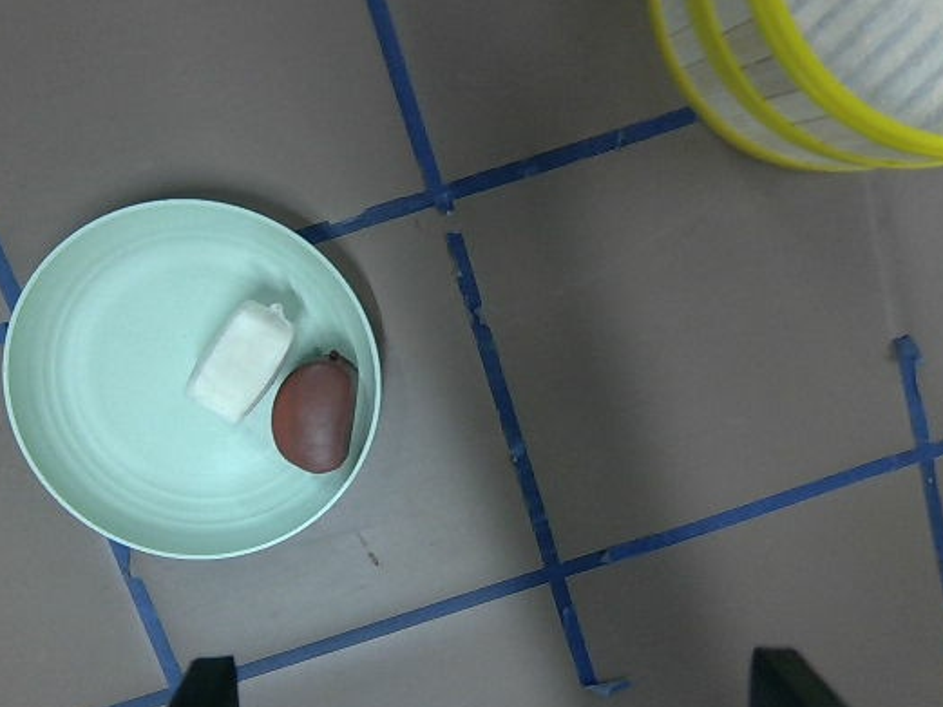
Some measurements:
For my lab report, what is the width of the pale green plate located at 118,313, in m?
I'd put it at 0.200 meters.
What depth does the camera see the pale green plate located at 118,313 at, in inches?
It's about 18.2 inches away.
